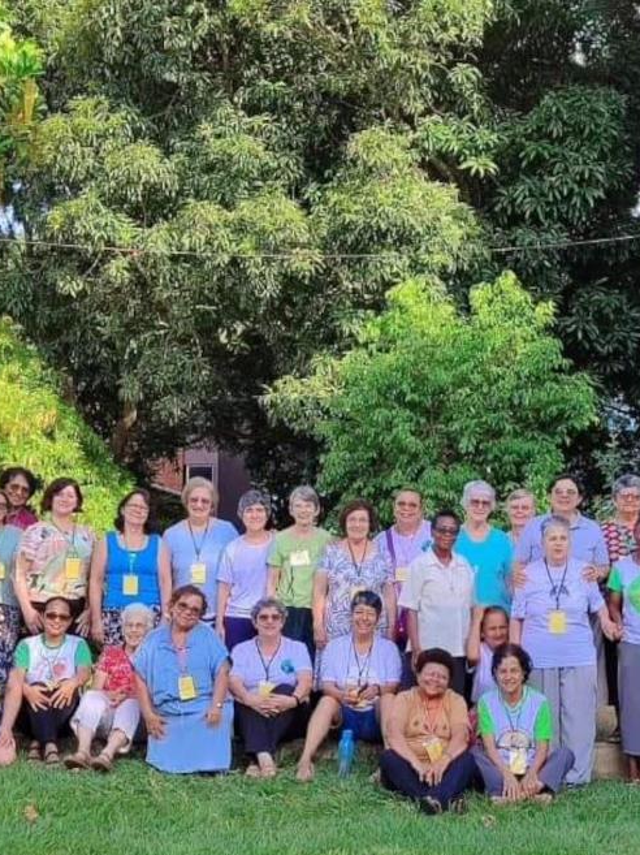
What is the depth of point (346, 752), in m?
8.070
